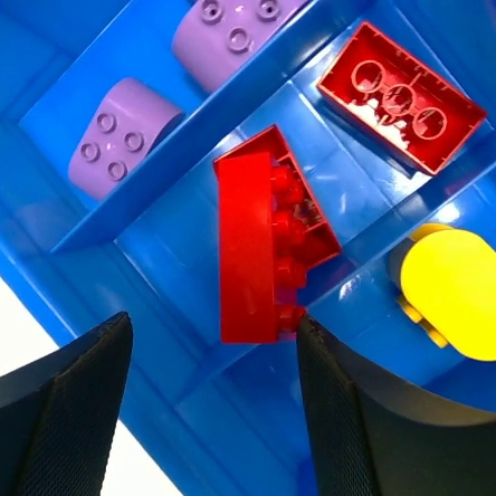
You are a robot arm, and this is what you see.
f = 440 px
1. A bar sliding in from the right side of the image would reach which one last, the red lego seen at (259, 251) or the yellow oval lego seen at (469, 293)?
the red lego
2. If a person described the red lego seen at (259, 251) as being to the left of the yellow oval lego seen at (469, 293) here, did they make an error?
no
